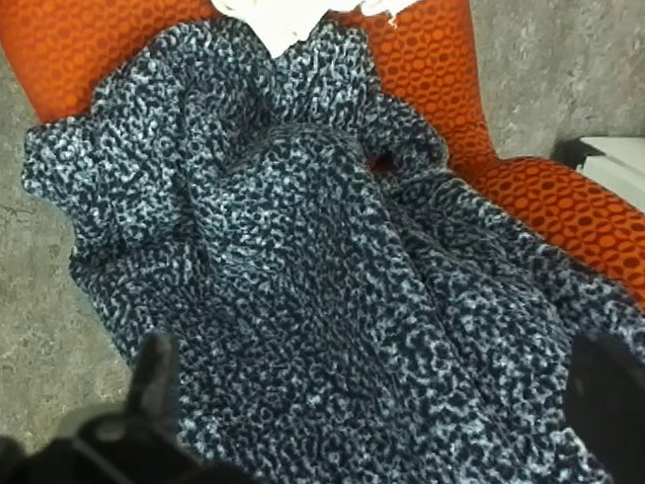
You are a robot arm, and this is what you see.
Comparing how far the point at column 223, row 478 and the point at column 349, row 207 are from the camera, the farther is the point at column 349, row 207.
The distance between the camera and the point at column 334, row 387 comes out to 0.654 m.
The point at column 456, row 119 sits 0.922 m from the camera.
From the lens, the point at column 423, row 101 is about 0.897 m away.
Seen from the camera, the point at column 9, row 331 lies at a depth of 1.437 m.
